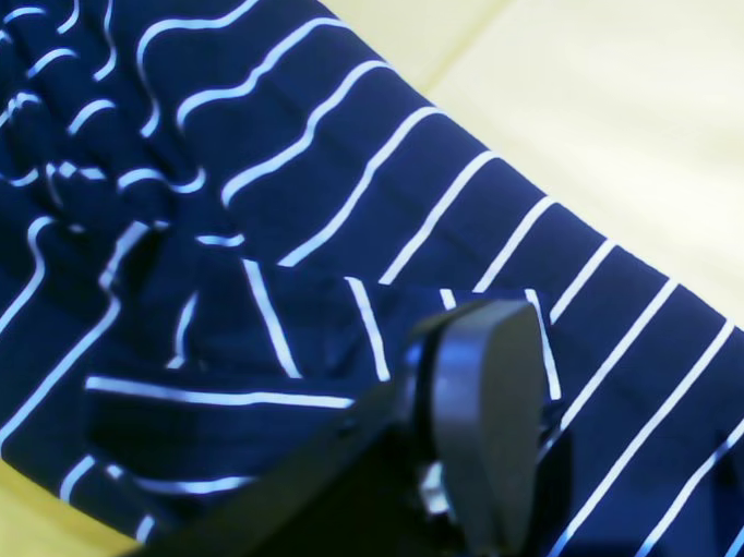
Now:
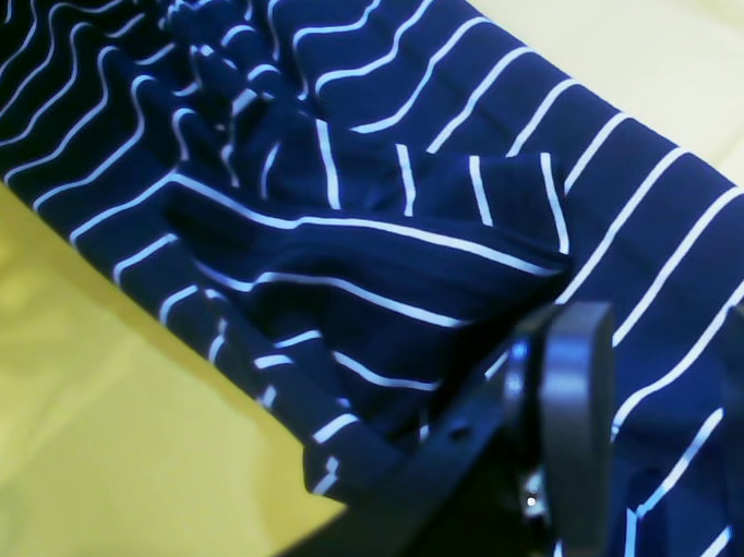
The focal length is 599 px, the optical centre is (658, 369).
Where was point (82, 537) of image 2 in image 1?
out of view
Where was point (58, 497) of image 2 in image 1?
out of view
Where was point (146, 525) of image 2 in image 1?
out of view
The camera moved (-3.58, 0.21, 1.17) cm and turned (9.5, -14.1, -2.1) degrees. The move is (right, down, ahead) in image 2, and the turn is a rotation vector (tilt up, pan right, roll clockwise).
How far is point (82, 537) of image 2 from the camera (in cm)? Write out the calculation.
Same point in image 1: out of view, so can't triangulate
Depth ~ 21.4 cm
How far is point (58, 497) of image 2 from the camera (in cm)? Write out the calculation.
Same point in image 1: out of view, so can't triangulate
Depth ~ 21.8 cm
